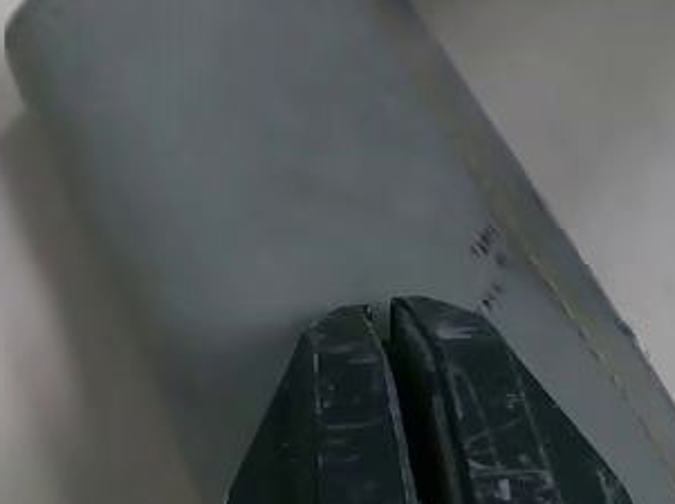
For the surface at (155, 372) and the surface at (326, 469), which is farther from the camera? The surface at (155, 372).
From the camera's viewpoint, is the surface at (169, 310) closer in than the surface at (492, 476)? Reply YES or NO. NO.
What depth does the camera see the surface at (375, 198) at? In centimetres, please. About 12 cm.
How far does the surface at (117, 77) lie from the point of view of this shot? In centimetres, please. About 12 cm.
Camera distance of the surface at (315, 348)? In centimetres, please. About 8 cm.
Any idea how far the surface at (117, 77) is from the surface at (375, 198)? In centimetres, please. About 4 cm.
